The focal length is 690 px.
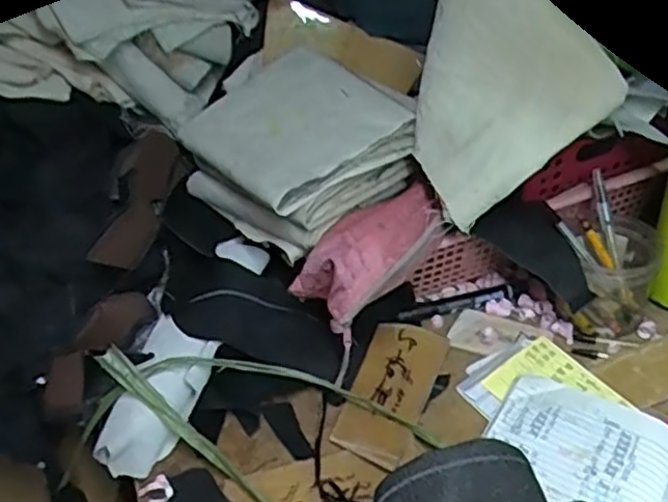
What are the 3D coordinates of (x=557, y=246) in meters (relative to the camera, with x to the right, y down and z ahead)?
(0.202, -0.004, 0.625)

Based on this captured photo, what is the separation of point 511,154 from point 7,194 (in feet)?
1.58

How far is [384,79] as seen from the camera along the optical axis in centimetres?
76.6

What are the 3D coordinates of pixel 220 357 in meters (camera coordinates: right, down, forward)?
(-0.104, 0.097, 0.632)

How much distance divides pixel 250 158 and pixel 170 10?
0.21 m

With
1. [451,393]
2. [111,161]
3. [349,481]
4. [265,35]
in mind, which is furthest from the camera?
[265,35]

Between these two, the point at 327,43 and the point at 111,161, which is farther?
the point at 327,43

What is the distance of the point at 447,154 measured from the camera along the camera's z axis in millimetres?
606

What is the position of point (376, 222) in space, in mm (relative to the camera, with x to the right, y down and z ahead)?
(37, -25, 616)

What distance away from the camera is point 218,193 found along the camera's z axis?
2.301 feet

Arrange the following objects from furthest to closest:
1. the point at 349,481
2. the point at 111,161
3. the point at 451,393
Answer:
1. the point at 111,161
2. the point at 451,393
3. the point at 349,481

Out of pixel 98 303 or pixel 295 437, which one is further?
pixel 98 303

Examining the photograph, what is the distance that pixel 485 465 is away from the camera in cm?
41.4

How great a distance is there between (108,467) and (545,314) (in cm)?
42.5

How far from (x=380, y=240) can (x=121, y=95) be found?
1.149ft

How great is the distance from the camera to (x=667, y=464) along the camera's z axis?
53.5 cm

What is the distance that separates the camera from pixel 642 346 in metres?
0.65

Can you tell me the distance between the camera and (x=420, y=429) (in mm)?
595

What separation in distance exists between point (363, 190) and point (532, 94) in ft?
0.59

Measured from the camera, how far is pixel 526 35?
23.07 inches

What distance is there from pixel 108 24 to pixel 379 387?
0.44 m

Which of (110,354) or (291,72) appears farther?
(291,72)

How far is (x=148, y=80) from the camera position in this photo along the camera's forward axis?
747 mm
